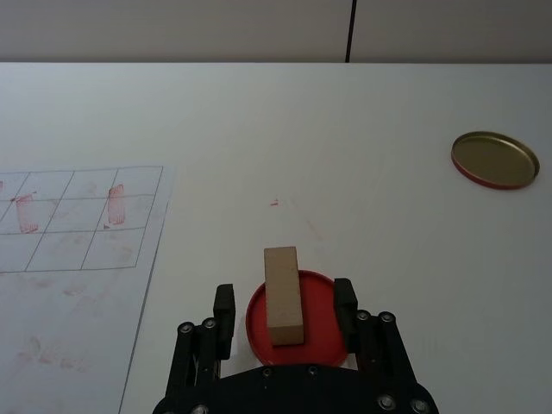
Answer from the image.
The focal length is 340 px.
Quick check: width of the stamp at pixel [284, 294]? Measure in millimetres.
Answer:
It's about 18 millimetres across.
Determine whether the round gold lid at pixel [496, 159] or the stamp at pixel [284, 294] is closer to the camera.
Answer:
The stamp is nearer the lens.
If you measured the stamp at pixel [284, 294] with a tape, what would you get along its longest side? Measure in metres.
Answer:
Estimated 0.054 metres.
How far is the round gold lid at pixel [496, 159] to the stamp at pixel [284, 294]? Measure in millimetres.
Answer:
I'd say 232 millimetres.
